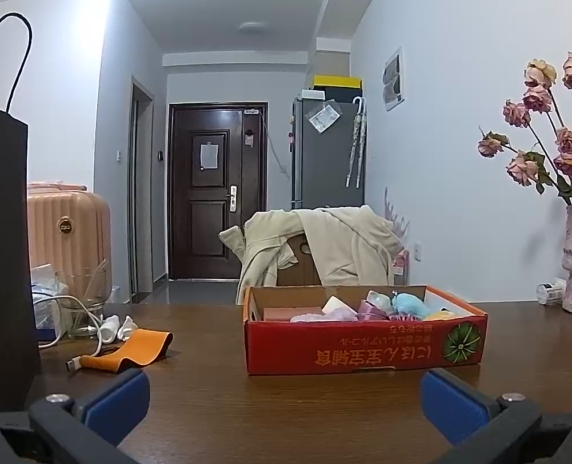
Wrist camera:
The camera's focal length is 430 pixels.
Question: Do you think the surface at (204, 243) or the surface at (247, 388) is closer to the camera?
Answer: The surface at (247, 388)

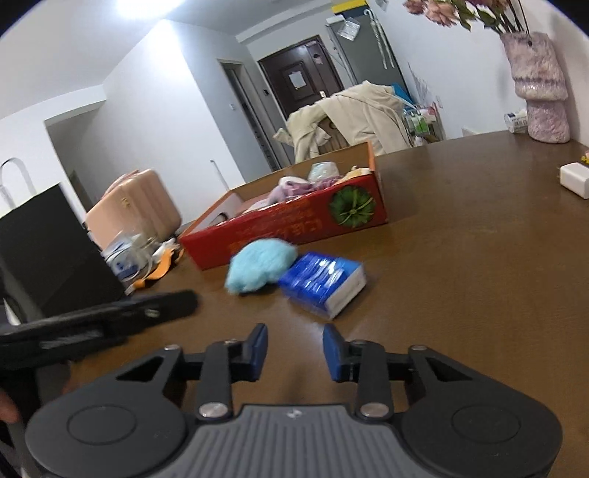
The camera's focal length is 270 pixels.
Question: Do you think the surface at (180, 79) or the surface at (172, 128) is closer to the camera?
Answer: The surface at (180, 79)

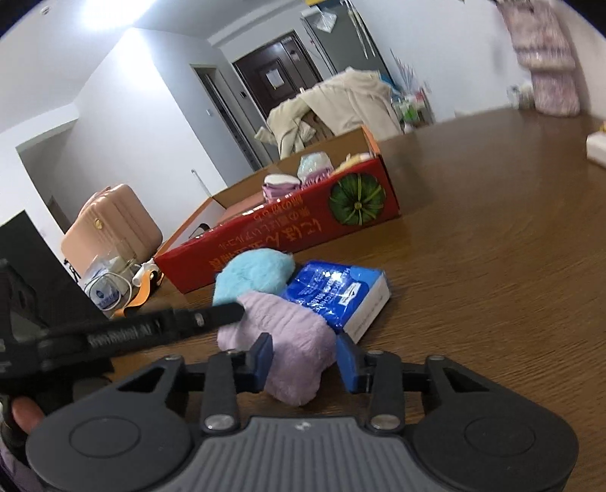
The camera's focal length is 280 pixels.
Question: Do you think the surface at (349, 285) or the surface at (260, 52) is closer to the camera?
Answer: The surface at (349, 285)

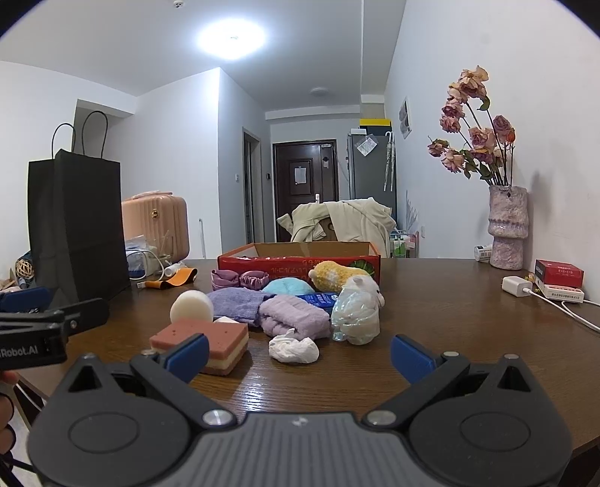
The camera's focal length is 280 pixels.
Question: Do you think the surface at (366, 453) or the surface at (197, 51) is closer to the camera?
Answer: The surface at (366, 453)

